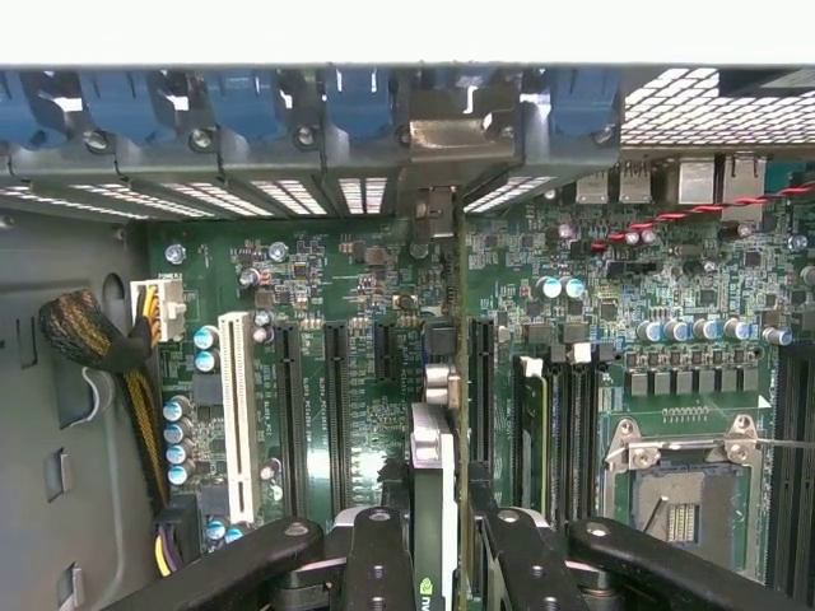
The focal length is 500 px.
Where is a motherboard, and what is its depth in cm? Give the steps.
Location: (624, 336)
Opposite edges: (162, 380), (777, 390)
Span in the image = √((777 - 162)² + (390 - 380)²) = 615 px
Real span ≈ 27.6 cm
Depth = focal length × real span / span in the image = 500 × 27.6 / 615 = 22.4 cm
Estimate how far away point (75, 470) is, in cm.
16.3
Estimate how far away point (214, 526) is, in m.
0.212
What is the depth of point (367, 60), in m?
0.061
